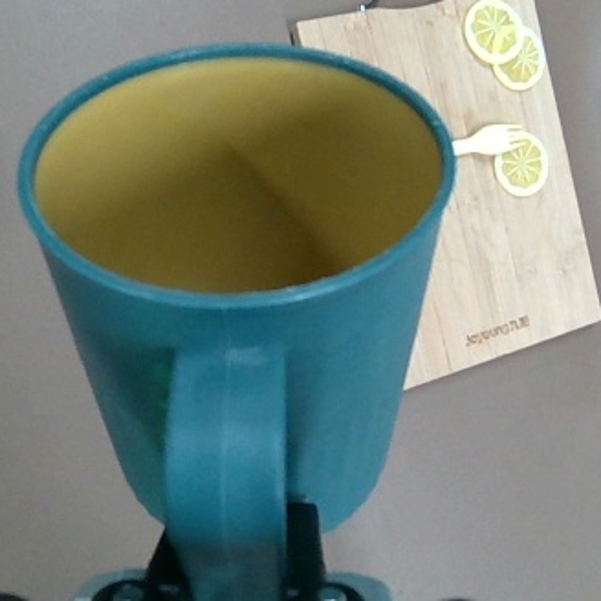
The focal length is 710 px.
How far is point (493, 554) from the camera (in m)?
0.680
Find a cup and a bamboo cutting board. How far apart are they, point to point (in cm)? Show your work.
Cup: pixel (233, 202), depth: about 17.7 cm
Bamboo cutting board: pixel (513, 286), depth: about 66.3 cm
Difference across the image: about 22.4 cm
Depth difference = 66.3 - 17.7 = 48.6 cm
Total distance = sqrt(difference across the image^2 + depth difference^2) = sqrt(22.4^2 + 48.6^2) = 53.5 cm
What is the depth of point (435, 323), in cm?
63.9
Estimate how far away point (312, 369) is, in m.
0.117
